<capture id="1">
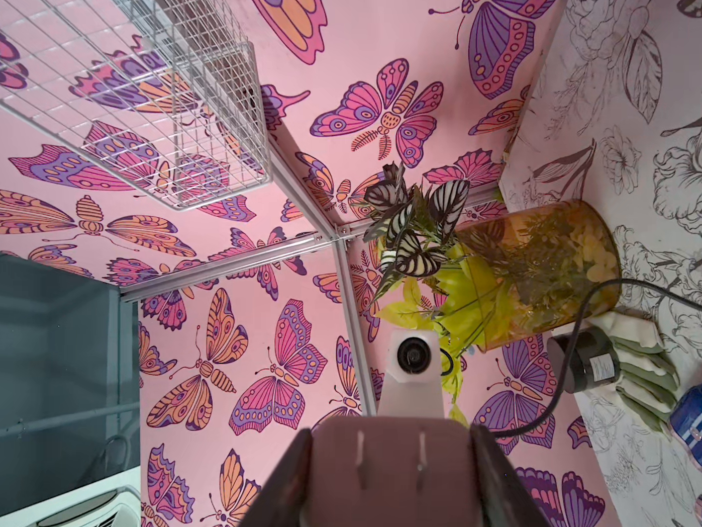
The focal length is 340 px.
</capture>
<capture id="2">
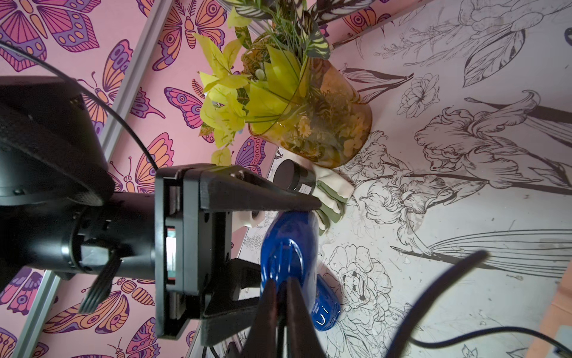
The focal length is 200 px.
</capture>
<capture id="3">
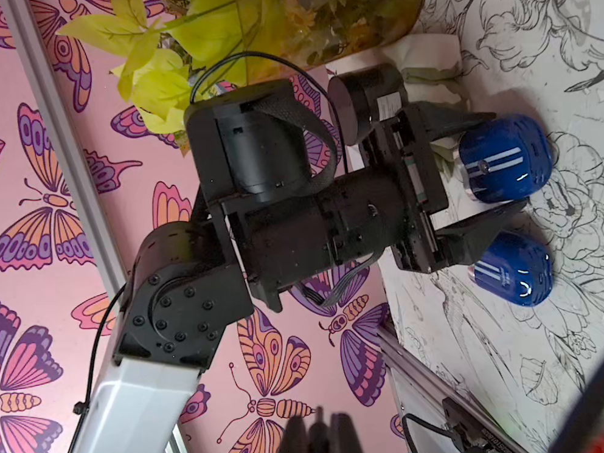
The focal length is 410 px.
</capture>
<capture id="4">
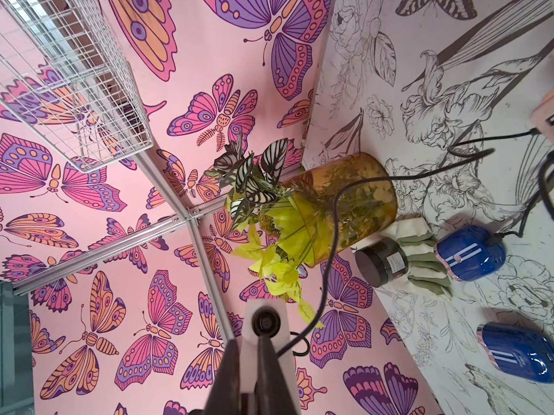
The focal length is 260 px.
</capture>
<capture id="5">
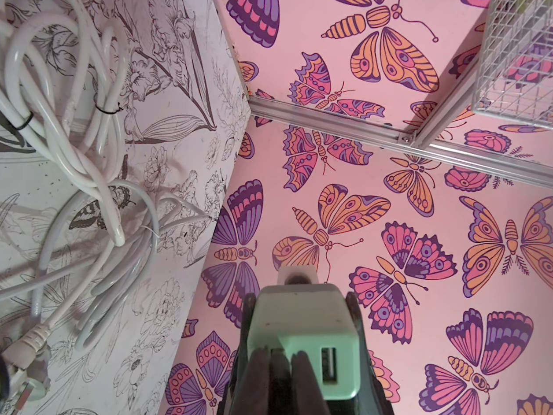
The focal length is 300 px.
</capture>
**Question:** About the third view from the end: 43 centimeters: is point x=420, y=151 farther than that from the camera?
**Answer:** no

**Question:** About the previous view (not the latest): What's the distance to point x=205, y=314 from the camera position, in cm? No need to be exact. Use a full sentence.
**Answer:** The z-distance from the camera to point x=205, y=314 is 73 centimeters.

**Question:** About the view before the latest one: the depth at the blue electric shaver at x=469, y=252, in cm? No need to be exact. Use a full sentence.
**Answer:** In camera coordinates, the blue electric shaver at x=469, y=252 has a depth of 33 centimeters.

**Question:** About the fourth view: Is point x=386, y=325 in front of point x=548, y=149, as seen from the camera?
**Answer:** no

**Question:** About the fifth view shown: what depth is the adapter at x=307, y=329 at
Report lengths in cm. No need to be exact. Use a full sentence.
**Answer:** Looking through the camera, the adapter at x=307, y=329 is about 11 centimeters away.

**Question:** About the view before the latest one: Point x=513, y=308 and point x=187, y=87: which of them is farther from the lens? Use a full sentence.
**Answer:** Between point x=513, y=308 and point x=187, y=87, the more distant from the lens is point x=187, y=87.

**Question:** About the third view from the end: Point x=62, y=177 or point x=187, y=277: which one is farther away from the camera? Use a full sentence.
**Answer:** Measured from the camera, the farther of point x=62, y=177 and point x=187, y=277 is point x=62, y=177.

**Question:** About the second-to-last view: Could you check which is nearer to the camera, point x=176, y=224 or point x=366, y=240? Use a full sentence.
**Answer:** Of point x=176, y=224 and point x=366, y=240, the camera is closer to point x=366, y=240.

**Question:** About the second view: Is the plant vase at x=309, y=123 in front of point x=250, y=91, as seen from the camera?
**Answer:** no

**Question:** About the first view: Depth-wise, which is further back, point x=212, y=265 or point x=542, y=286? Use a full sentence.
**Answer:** Of the two, point x=212, y=265 and point x=542, y=286, the farther is point x=212, y=265.

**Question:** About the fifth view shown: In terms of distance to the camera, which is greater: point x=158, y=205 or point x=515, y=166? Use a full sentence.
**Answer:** Between point x=515, y=166 and point x=158, y=205, the one that lies farther from the camera is point x=515, y=166.

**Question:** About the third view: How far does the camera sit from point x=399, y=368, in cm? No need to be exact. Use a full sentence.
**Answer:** The image puts point x=399, y=368 at a depth of 72 centimeters.

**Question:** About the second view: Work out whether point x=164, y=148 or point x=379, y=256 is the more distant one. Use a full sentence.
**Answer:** Between point x=164, y=148 and point x=379, y=256, the one lying at greater depth is point x=164, y=148.

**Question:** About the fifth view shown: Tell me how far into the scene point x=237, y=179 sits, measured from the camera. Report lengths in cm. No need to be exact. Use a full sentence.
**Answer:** From the lens, point x=237, y=179 is about 73 centimeters away.

